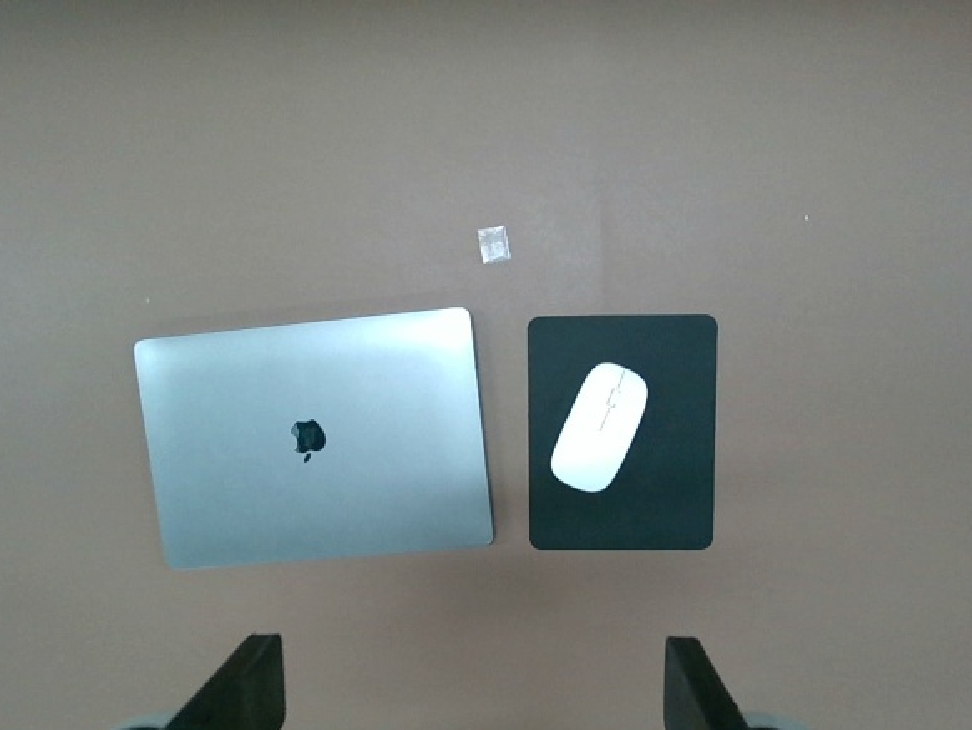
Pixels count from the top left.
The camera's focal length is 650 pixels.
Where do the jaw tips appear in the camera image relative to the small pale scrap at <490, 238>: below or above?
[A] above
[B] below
[B] below
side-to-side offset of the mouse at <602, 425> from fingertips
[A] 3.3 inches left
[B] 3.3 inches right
[B] 3.3 inches right
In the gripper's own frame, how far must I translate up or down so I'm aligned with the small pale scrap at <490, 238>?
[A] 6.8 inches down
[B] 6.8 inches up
[B] 6.8 inches up
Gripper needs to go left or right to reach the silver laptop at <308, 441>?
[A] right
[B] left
[B] left
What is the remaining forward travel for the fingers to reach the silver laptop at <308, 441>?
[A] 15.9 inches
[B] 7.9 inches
[A] 15.9 inches
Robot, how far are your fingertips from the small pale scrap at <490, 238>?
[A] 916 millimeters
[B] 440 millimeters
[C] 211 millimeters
[B] 440 millimeters
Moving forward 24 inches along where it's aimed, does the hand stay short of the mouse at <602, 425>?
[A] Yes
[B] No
[B] No
